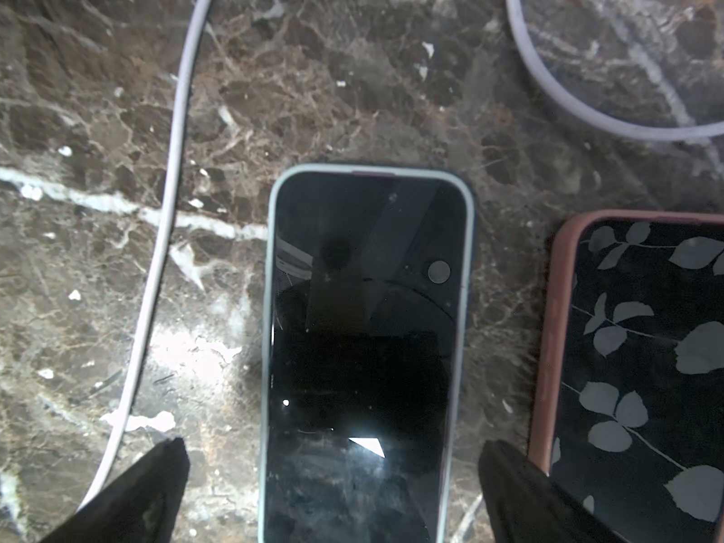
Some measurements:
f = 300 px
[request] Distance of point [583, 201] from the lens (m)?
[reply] 0.13 m
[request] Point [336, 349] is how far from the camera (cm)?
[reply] 12 cm
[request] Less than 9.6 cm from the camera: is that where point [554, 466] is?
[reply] No
